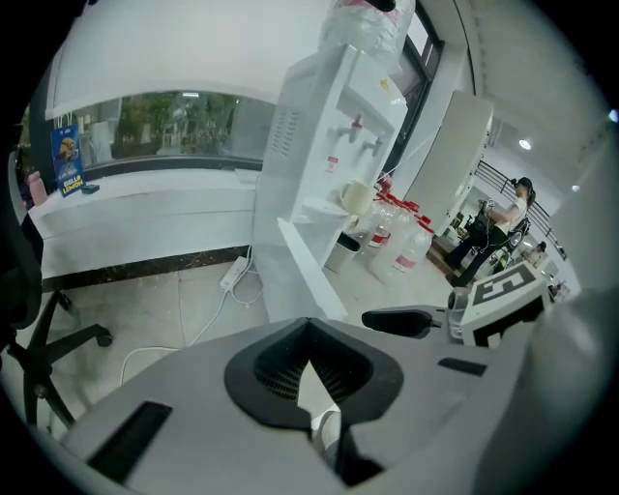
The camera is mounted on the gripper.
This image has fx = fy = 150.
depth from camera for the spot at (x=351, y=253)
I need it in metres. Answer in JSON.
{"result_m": 0.798}
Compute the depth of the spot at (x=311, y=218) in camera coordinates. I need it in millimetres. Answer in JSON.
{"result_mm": 412}
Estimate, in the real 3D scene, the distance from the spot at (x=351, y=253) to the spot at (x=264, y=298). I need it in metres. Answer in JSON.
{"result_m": 0.510}
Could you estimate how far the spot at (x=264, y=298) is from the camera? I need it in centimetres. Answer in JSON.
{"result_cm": 59.5}
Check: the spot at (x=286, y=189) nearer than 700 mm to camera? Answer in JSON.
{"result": true}
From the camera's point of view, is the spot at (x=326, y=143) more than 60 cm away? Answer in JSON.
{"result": false}
